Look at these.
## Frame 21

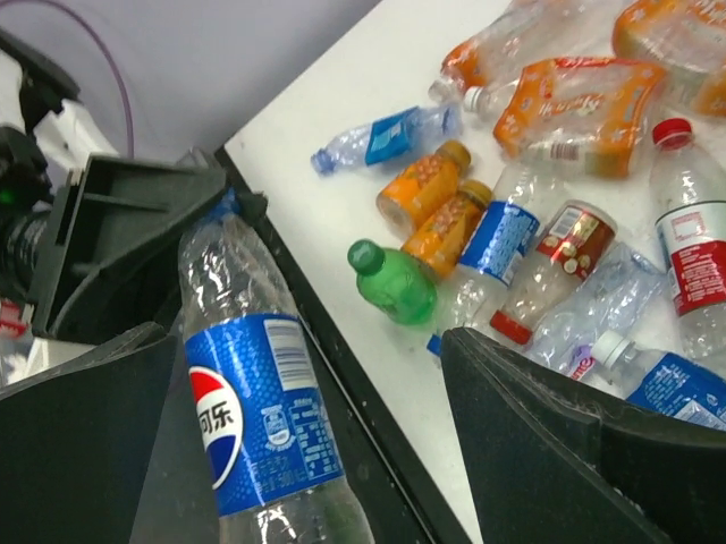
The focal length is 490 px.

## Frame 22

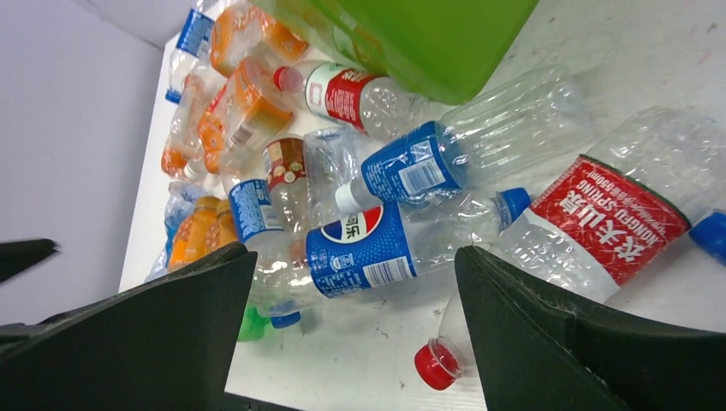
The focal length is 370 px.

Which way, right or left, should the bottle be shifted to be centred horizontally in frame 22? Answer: left
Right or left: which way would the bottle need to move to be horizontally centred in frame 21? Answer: left
